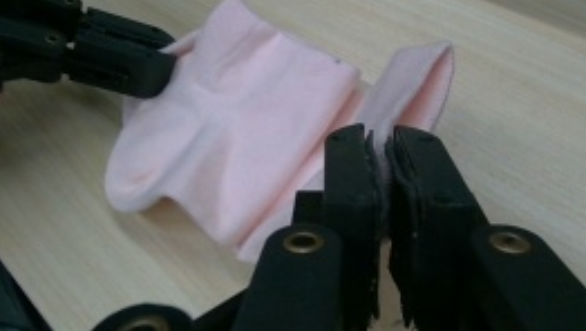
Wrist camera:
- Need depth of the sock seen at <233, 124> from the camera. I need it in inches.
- That's 7.6 in.
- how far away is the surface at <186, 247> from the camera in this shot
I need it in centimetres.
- 19.6 cm, roughly.
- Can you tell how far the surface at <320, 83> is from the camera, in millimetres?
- I'd estimate 184 mm.
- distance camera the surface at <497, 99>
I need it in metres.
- Approximately 0.184 m.
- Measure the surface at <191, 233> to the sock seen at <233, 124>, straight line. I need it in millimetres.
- They're about 47 mm apart.
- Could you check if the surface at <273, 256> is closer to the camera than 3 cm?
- No
